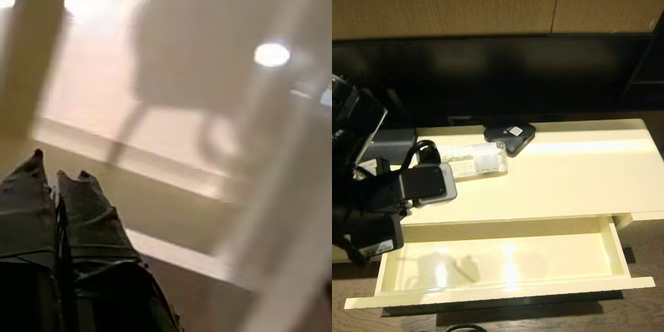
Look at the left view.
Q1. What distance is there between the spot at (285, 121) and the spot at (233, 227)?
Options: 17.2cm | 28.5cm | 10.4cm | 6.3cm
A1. 6.3cm

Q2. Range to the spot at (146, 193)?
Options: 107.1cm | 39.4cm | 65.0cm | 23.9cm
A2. 39.4cm

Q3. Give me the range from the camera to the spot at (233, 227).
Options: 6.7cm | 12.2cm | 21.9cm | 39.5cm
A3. 39.5cm

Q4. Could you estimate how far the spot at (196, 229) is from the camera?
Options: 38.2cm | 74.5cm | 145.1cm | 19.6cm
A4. 38.2cm

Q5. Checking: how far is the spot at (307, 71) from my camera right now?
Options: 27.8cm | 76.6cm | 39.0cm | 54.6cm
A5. 39.0cm

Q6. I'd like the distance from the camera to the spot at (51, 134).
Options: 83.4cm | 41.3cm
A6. 41.3cm

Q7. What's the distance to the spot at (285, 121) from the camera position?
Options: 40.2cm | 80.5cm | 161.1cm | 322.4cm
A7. 40.2cm

